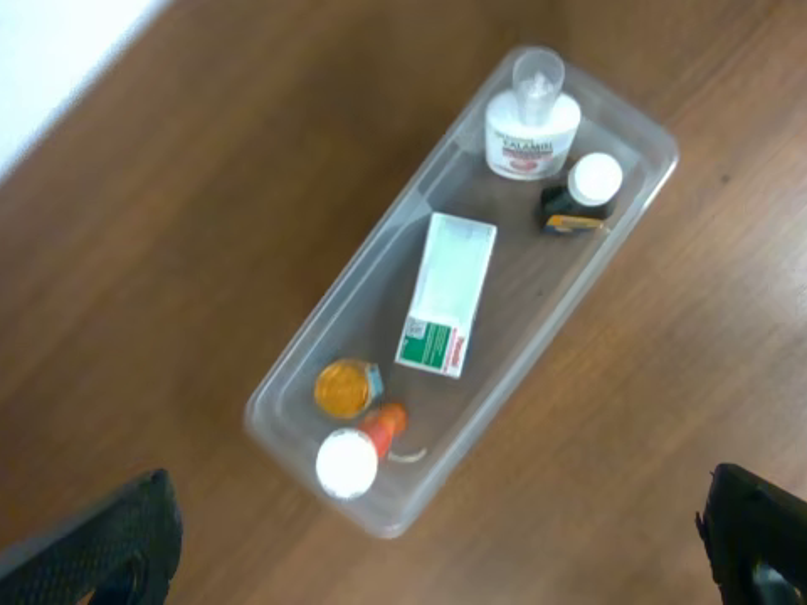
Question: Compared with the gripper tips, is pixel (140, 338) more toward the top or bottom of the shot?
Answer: top

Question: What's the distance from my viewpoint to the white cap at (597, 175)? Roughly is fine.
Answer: ~33 centimetres

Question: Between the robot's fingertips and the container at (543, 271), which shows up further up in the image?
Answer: the container at (543, 271)

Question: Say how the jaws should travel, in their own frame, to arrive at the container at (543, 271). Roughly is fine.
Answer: 8 centimetres to the right, 10 centimetres down, 34 centimetres forward

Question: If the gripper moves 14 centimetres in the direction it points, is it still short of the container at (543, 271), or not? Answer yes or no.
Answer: yes

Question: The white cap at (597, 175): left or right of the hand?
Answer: right

